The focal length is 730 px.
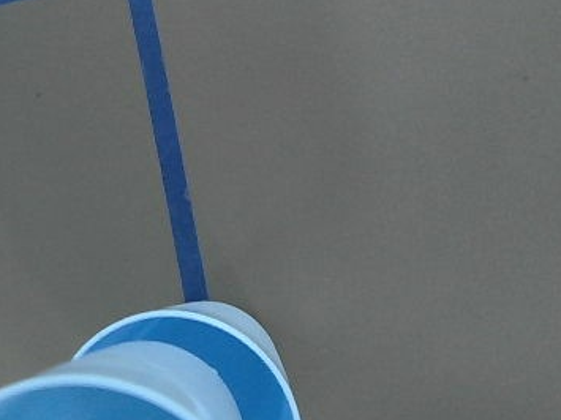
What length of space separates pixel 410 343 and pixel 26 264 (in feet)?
0.527

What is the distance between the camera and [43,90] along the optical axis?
0.301 m

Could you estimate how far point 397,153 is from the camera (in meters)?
0.295

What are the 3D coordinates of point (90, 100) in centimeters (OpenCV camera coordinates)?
(-8.0, -4.6, 30.0)

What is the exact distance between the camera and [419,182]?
295 millimetres

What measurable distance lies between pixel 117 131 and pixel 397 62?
118mm

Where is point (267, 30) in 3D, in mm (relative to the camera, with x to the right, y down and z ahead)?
(-5, -73, 295)

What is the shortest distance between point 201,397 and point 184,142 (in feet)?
0.444

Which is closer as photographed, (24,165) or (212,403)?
(212,403)

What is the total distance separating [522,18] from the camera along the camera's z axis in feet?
0.952

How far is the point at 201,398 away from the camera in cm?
18.7

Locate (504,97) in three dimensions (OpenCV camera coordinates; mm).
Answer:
(87, -44, 292)

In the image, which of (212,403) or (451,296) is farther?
(451,296)

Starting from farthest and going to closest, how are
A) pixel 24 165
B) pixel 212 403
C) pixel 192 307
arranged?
1. pixel 24 165
2. pixel 192 307
3. pixel 212 403

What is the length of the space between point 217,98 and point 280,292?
0.083 metres

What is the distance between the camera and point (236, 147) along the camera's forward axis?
0.298m

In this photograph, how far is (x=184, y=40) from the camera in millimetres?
297

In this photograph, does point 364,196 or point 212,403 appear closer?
point 212,403

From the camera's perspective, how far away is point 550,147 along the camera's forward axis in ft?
0.958

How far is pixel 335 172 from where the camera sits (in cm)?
29.6

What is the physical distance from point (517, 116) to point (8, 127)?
0.208 m

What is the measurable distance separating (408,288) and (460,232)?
1.16 inches

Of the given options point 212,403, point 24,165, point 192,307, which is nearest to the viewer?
point 212,403
